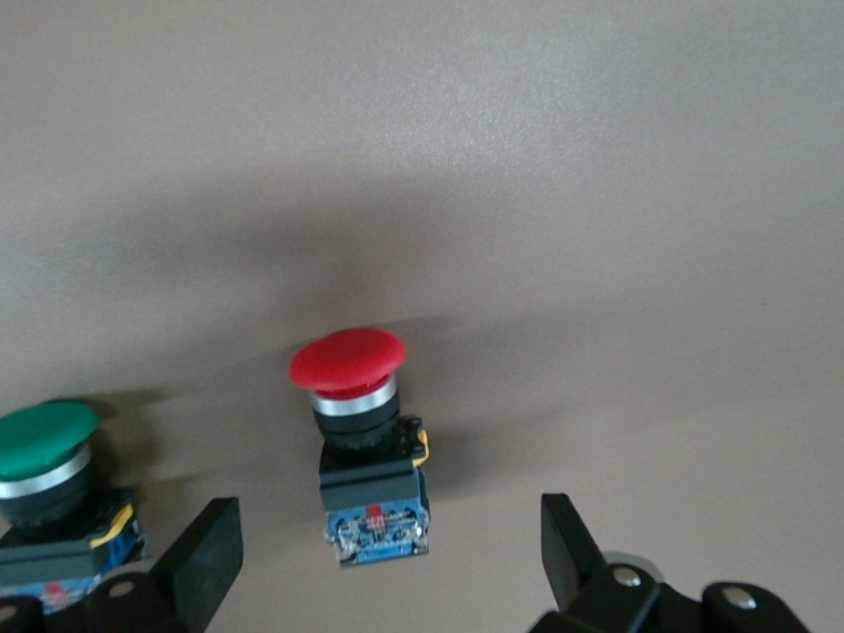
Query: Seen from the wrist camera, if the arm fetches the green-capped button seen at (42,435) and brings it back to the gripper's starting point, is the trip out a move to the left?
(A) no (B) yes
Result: (B)
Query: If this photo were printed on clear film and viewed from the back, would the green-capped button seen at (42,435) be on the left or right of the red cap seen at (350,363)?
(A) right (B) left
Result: (A)
